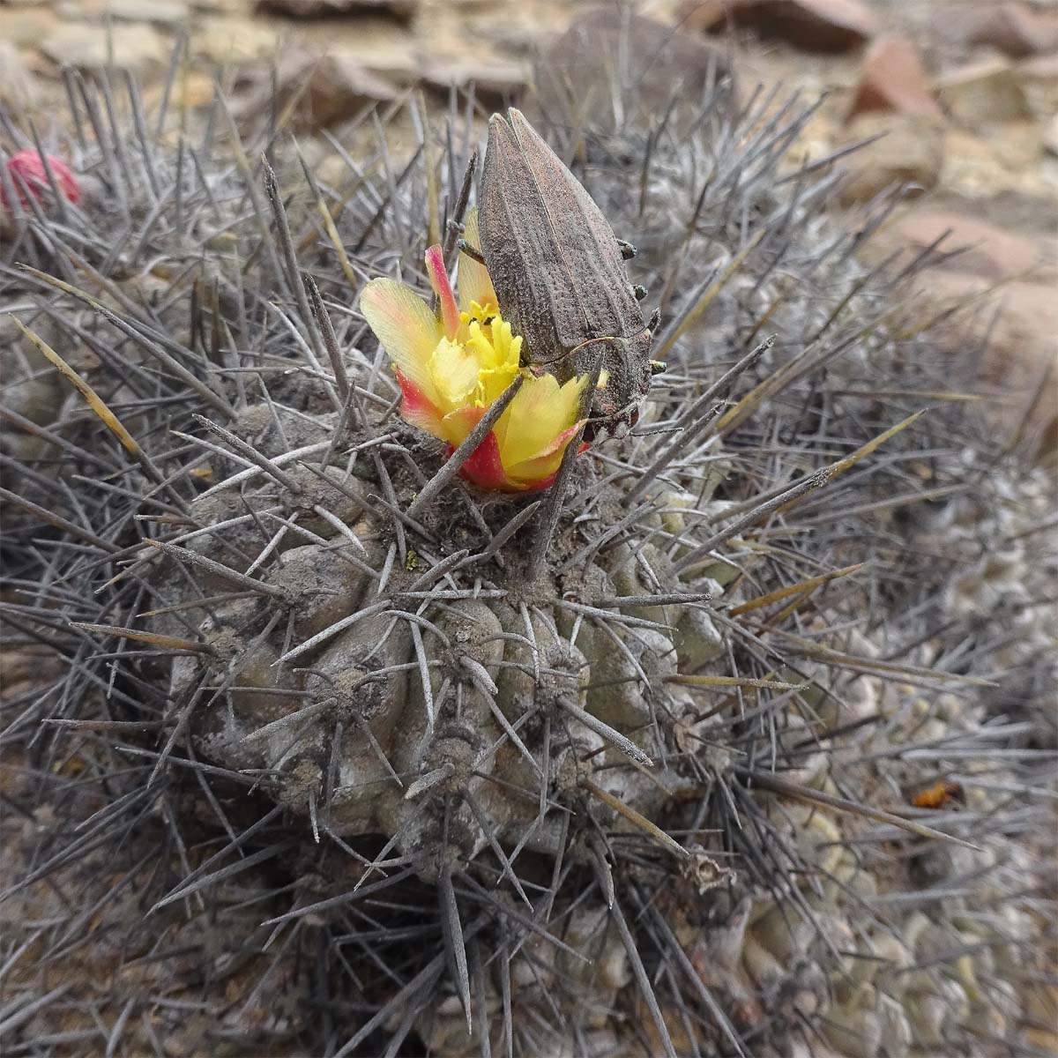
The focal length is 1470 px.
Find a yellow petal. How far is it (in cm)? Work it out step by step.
Pixel: (403, 329)
Opposite edges: (377, 279), (437, 401)
Apparent span = √((437 − 377)² + (401 − 279)²) = 136 px
Physical span ≈ 1.1 cm
Depth = focal length × physical span ÷ apparent span = 1470 × 1.1 ÷ 136 = 11.9 cm
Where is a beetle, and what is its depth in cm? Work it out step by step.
Pixel: (562, 271)
Opposite edges: (493, 116), (633, 424)
Apparent span = √((633 − 493)² + (424 − 116)²) = 338 px
Physical span ≈ 2.6 cm
Depth = focal length × physical span ÷ apparent span = 1470 × 2.6 ÷ 338 = 11.3 cm
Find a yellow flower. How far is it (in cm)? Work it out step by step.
Pixel: (472, 374)
Opposite edges: (393, 280), (550, 481)
Apparent span = √((550 − 393)² + (481 − 280)²) = 255 px
Physical span ≈ 2.0 cm
Depth = focal length × physical span ÷ apparent span = 1470 × 2.0 ÷ 255 = 11.5 cm
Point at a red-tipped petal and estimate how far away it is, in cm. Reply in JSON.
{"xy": [443, 291], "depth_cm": 11.6}
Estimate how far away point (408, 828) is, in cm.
12.0
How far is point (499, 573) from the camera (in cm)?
12.2
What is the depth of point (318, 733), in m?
0.118
